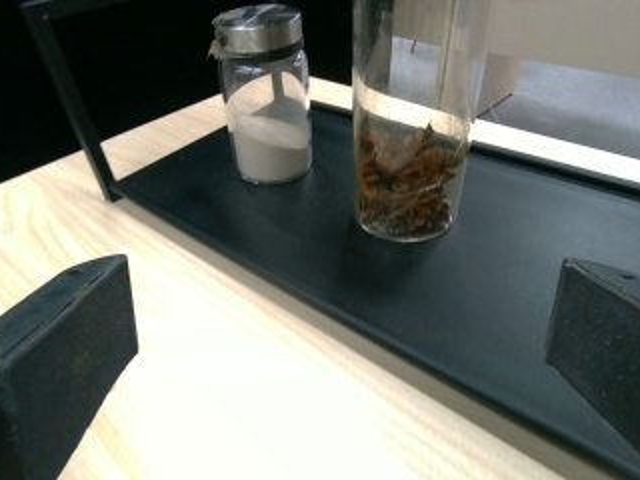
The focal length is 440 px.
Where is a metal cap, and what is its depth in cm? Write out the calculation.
Position in the image: (259, 29)
Edges: (217, 31), (301, 31)
Span in pixels = 301 - 217 = 84 px
Actual span ≈ 5.1 cm
Distance from the camera = focal length · actual span / span in pixels = 440 · 5.1 / 84 = 26.7 cm
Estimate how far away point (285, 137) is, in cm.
29.6
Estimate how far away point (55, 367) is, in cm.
6.4
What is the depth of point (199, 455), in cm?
17.8
